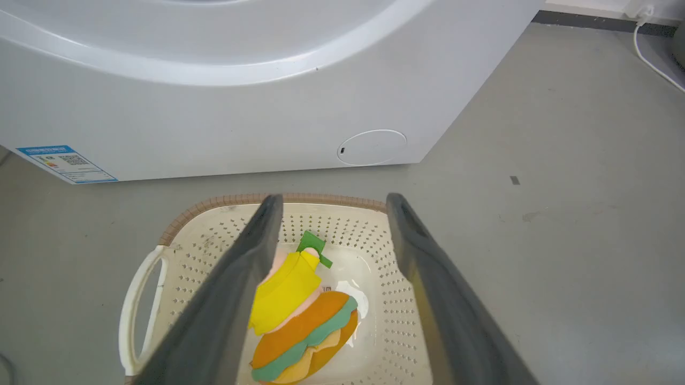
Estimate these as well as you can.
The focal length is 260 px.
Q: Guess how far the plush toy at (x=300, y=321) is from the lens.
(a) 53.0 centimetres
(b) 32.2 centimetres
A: (b) 32.2 centimetres
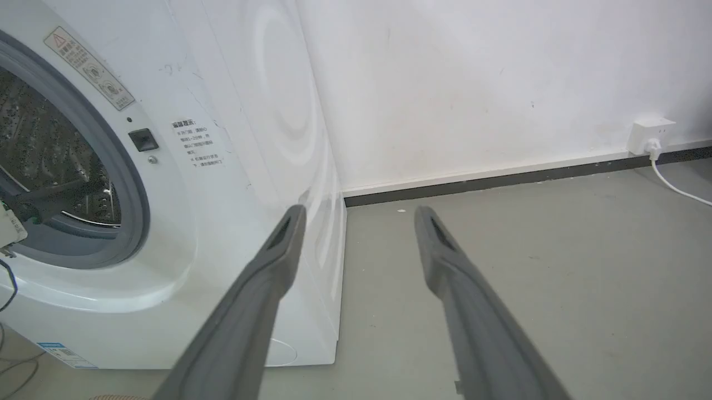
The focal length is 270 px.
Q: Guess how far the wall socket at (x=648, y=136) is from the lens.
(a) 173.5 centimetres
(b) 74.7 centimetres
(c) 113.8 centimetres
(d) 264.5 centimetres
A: (b) 74.7 centimetres
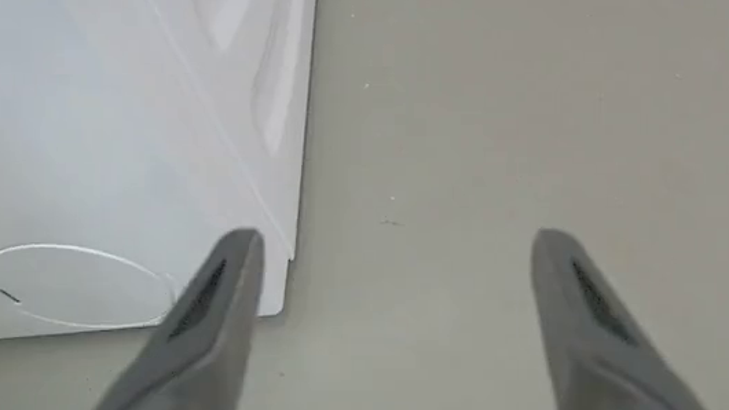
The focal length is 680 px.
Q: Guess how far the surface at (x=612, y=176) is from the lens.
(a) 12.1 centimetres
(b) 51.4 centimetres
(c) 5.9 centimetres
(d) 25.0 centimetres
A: (b) 51.4 centimetres
